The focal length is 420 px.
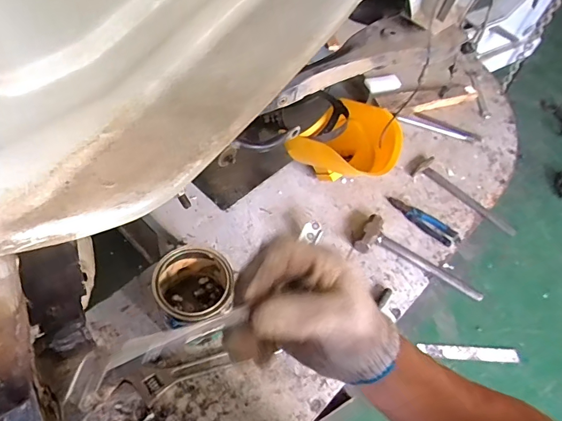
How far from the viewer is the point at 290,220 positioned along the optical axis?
1143 millimetres

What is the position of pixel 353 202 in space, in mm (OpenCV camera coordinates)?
(201, -22, 1198)

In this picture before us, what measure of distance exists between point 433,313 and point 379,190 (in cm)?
63.6

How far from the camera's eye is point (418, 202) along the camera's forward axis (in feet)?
4.055

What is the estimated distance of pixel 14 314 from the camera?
16.0cm

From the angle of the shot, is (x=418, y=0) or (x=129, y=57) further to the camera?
(x=418, y=0)

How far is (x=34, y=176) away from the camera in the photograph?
0.117 metres

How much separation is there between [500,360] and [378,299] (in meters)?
0.793

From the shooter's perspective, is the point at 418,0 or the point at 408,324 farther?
the point at 408,324

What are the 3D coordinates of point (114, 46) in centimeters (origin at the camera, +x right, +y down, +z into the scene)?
(-4.5, -4.5, 11.3)

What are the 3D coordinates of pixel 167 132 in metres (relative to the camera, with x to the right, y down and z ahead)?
(-0.036, -0.025, 0.131)

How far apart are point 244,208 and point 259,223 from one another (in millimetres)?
61

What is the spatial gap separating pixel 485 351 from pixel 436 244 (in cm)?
63.4

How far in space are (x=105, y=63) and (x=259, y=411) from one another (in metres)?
0.862

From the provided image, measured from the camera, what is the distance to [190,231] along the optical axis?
1070mm

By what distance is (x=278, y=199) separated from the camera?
3.863ft

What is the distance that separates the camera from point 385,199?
1.213 meters

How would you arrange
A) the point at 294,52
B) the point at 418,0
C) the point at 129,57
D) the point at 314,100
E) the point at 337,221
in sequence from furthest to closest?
1. the point at 314,100
2. the point at 337,221
3. the point at 418,0
4. the point at 294,52
5. the point at 129,57

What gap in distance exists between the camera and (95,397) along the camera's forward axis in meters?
0.480

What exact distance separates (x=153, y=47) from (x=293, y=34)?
4.9cm

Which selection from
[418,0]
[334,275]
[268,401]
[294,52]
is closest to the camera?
[294,52]

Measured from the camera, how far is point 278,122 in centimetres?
208.4

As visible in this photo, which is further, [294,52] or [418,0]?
[418,0]
